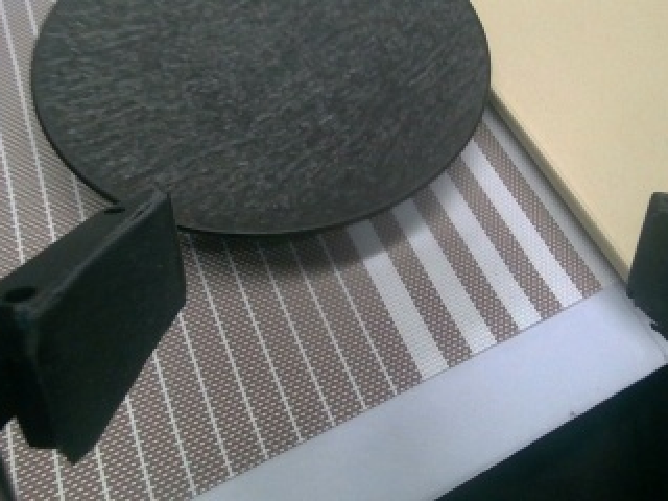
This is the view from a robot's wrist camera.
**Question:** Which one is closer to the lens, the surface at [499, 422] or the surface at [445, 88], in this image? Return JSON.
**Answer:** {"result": "surface at [499, 422]"}

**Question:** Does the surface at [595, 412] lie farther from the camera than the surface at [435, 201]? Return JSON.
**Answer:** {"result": false}

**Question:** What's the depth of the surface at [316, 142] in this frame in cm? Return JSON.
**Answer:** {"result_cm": 19.9}

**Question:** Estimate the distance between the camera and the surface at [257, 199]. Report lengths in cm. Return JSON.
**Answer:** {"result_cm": 18.3}

